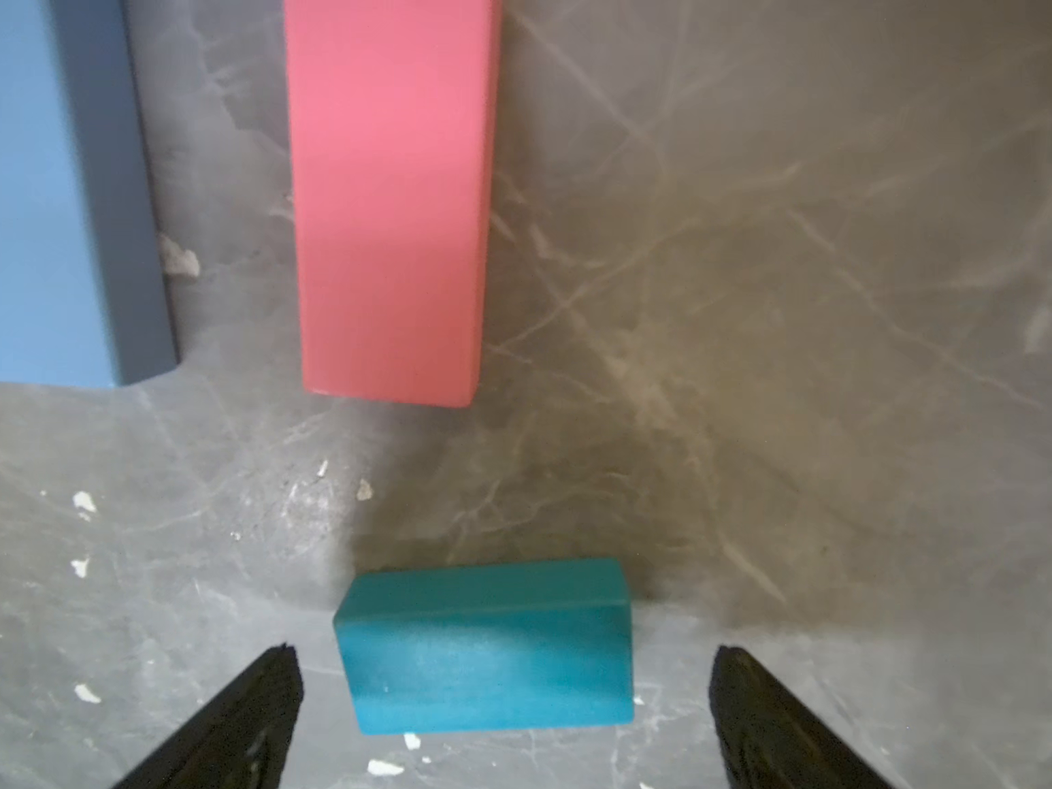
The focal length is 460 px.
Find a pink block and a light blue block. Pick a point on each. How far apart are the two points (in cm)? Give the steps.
Pink block: pixel (388, 63), depth ~ 6.5 cm
Light blue block: pixel (469, 648), depth ~ 9.2 cm
Offset in the image plane ~ 9.1 cm
Depth offset = 9.2 - 6.5 = 2.7 cm
Straight-line distance = sqrt(offset in the image plane**2 + depth offset**2) = sqrt(9.1**2 + 2.7**2) = 9.5 cm
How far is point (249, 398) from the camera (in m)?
0.094
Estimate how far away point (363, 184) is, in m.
0.070
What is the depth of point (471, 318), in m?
0.074
